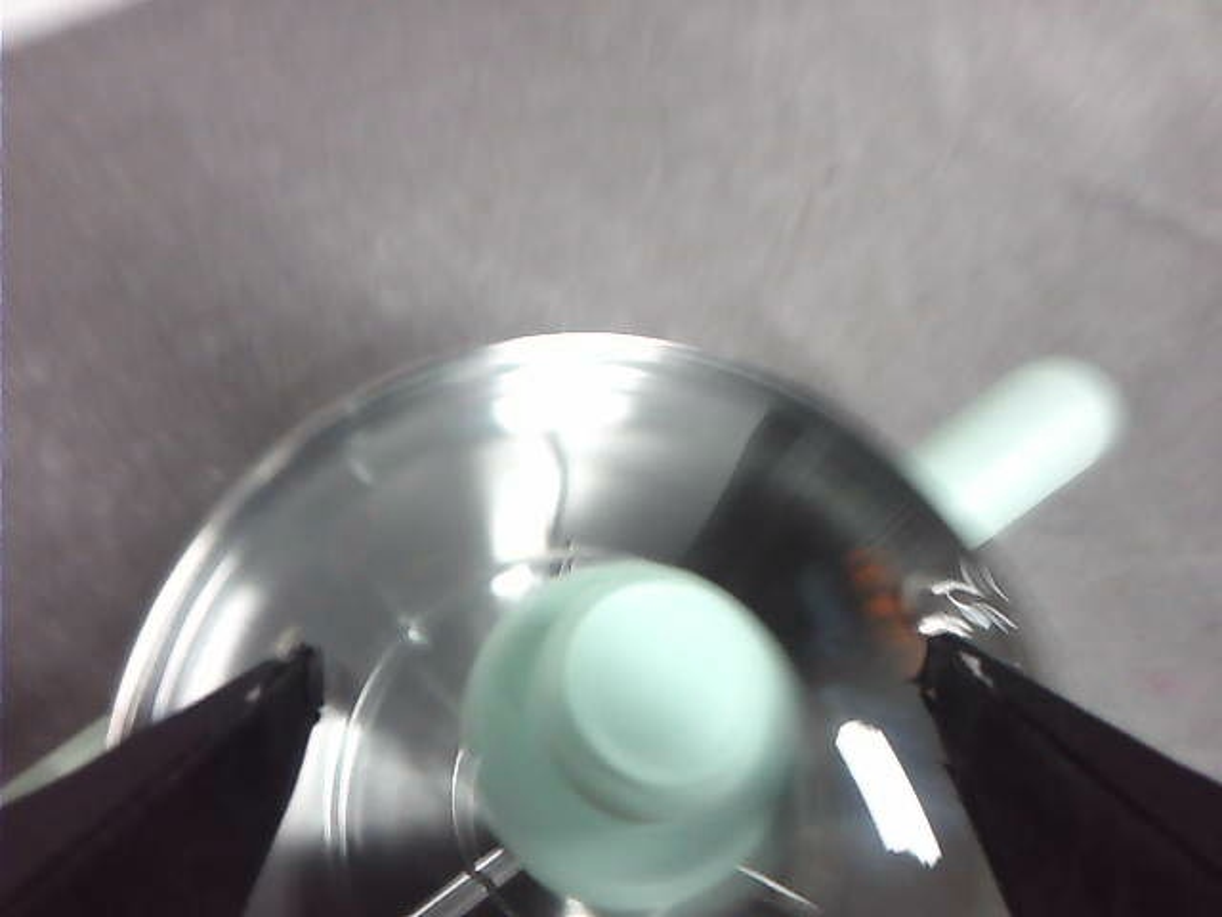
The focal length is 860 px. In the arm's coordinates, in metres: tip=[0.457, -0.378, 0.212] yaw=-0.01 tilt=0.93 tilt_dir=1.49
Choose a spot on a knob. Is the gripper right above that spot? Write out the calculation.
Knob: pixel (632, 736)
Where the gripper would land: (632, 668)
Offset right in the picture ≈ -0.002 m
Offset up in the picture ≈ -0.013 m
Picture right, in the arm's axes = (cos(yaw), sin(yaw)) = (cos(-0.01), sin(-0.01)) = (1.000, -0.010)
Picture up, in the arm's axes = (-sin(yaw), cos(yaw)) = (0.010, 1.000)
Move = offset right × picture right + offset up × picture up = -0.002 × (1.000, -0.010) + (-0.013) × (0.010, 1.000) = (-0.002, -0.013) m
New position = tip + move = (0.457, -0.378) + (-0.002, -0.013) = (0.455, -0.391) m
Distance to move = √((-0.002)² + (-0.013)²) = 0.013 m
Lined up (within 0.02 m)? 0.013 < 0.02, so yes
